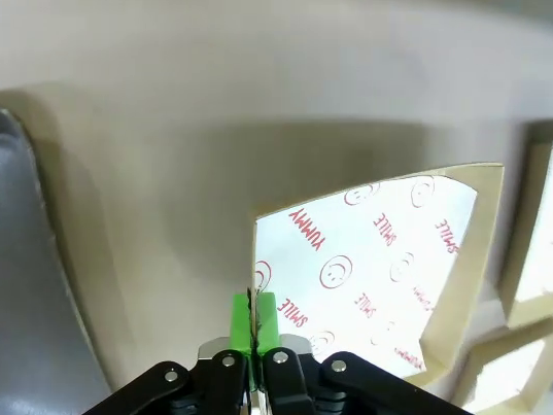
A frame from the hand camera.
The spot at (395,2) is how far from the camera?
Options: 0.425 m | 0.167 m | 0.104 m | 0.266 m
0.167 m
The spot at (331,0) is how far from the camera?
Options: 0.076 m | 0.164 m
0.164 m
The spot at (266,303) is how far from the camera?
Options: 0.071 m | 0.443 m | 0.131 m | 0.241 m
0.131 m
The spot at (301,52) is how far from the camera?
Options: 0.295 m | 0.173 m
0.173 m
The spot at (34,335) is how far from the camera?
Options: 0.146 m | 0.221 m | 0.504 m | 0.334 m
0.221 m
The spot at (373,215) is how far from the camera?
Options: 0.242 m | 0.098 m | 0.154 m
0.154 m
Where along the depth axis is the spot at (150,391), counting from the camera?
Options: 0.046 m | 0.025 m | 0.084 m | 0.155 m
0.084 m
